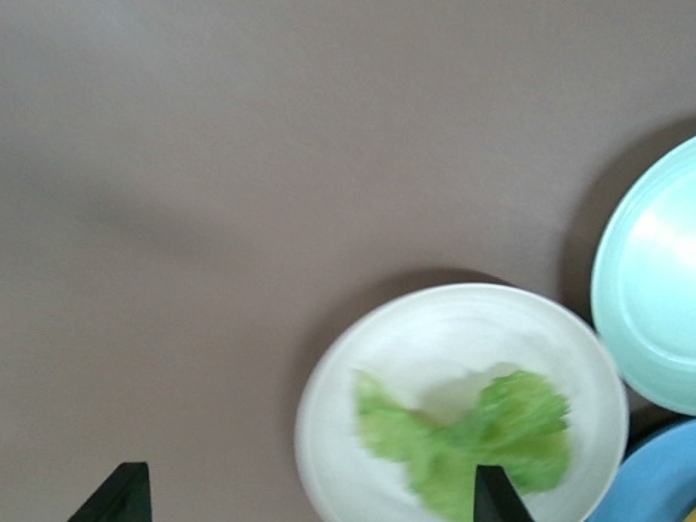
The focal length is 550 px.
- the surface at (x=509, y=219) distance from viewpoint: 37.0 centimetres
- direct distance the lettuce at (x=469, y=431)–the surface at (x=509, y=219): 15.4 centimetres
- viewer distance to the surface at (x=540, y=404): 38.4 centimetres
- camera depth of the lettuce at (x=469, y=431): 39.0 centimetres
- the surface at (x=88, y=90) distance to camera: 35.0 centimetres
